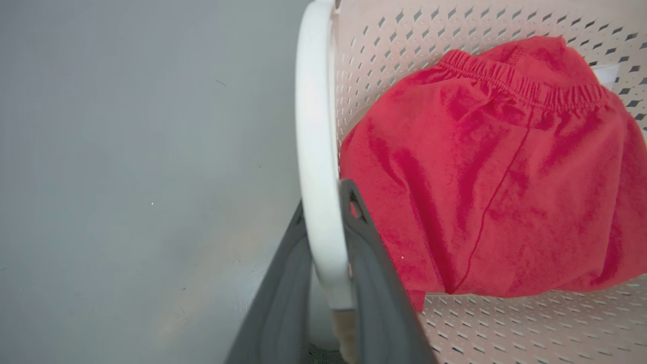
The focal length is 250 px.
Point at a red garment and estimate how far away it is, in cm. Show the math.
Location: (495, 167)
Opposite edges: (480, 53), (510, 297)
Size in the image = sqrt((510 - 480)**2 + (297 - 53)**2) = 246 px
Real size ~ 16.1 cm
Depth = focal length * real size / size in the image = 250 * 16.1 / 246 = 16.4 cm
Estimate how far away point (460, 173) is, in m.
0.157
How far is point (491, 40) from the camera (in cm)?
17.0
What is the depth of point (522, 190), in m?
0.148
